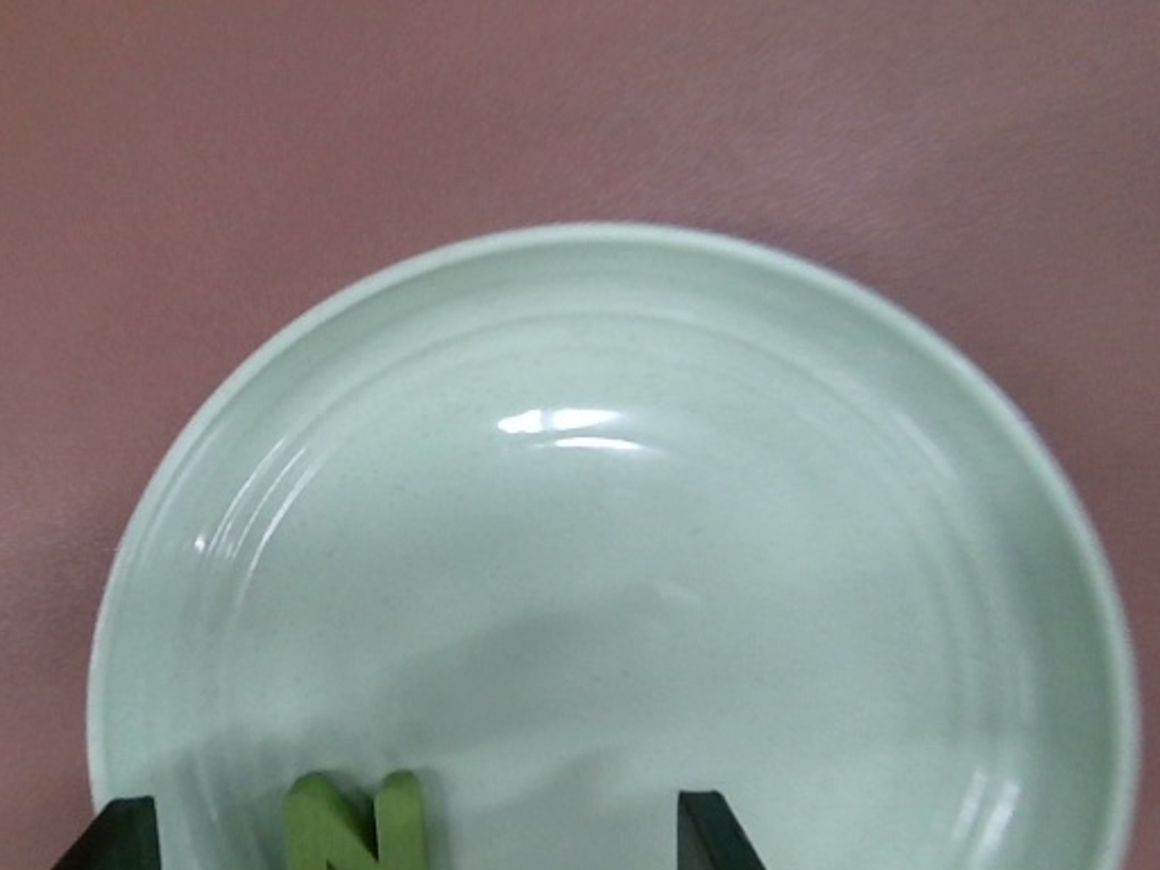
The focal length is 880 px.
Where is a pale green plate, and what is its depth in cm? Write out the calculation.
Location: (766, 513)
Edge pixels: (98, 627), (1124, 627)
Size in the image = 1124 - 98 = 1026 px
True size ≈ 19.2 cm
Depth = focal length * true size / size in the image = 880 * 19.2 / 1026 = 16.5 cm
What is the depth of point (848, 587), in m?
0.182
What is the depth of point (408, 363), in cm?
17.8
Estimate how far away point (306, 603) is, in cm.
19.0
